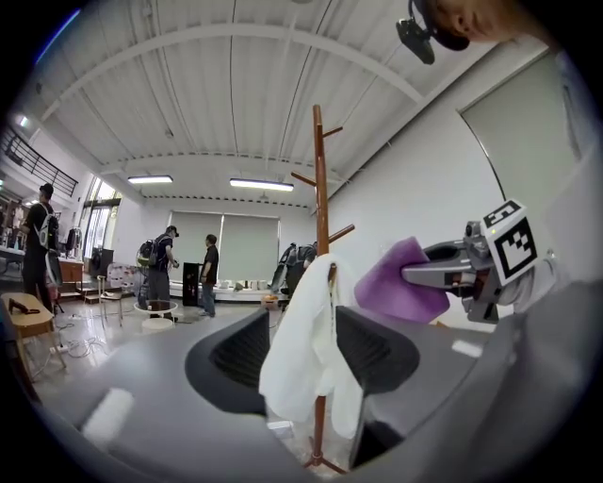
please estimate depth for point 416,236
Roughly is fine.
About 133 centimetres.
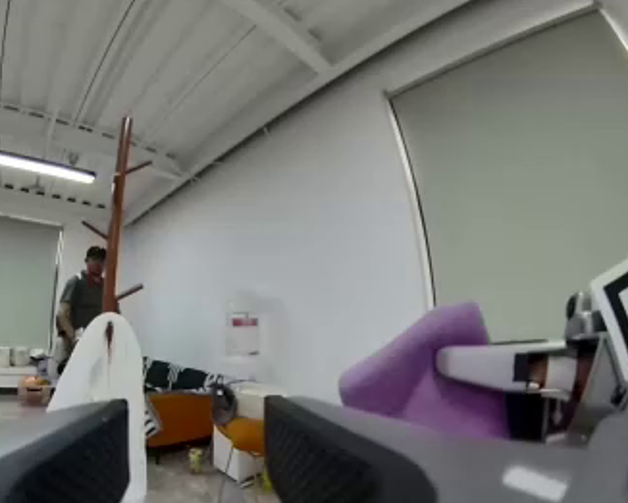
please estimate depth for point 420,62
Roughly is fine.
About 180 centimetres.
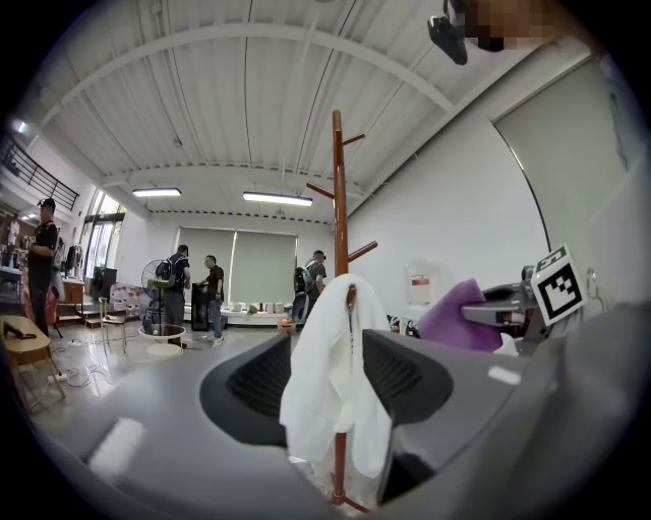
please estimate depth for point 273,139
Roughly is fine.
About 161 centimetres.
